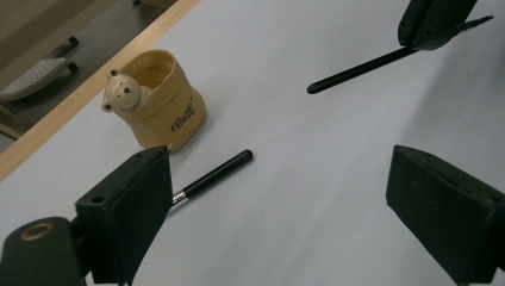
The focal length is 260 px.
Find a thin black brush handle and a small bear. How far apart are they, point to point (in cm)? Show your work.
Thin black brush handle: pixel (232, 165), depth ≈ 24.8 cm
Small bear: pixel (125, 94), depth ≈ 20.5 cm
Offset in the image plane ≈ 10.1 cm
Depth offset = 24.8 − 20.5 = 4.3 cm
Total distance = √(offset in the image plane² + depth offset²) = √(10.1² + 4.3²) = 11.0 cm
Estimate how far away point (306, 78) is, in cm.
29.4
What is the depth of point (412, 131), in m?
0.228
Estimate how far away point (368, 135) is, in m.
0.237
